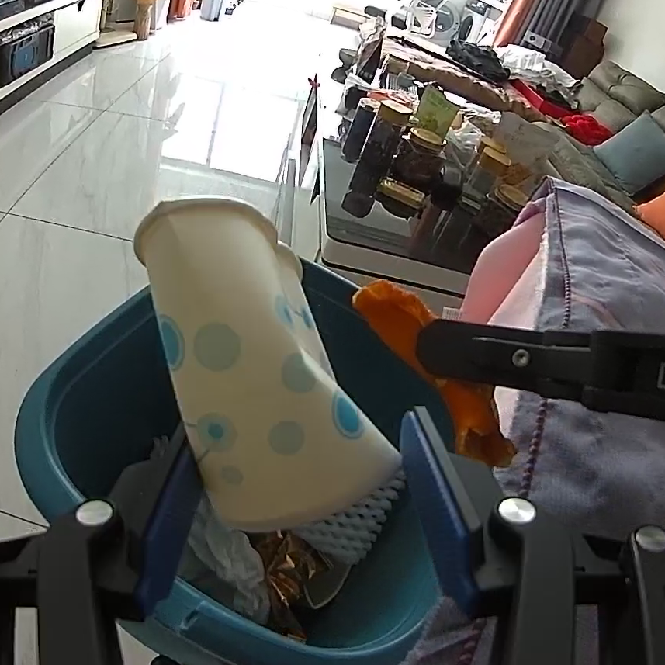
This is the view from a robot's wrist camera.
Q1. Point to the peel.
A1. (401, 320)

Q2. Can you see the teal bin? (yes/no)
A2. Yes

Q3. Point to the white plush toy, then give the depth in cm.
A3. I can't see the white plush toy here.

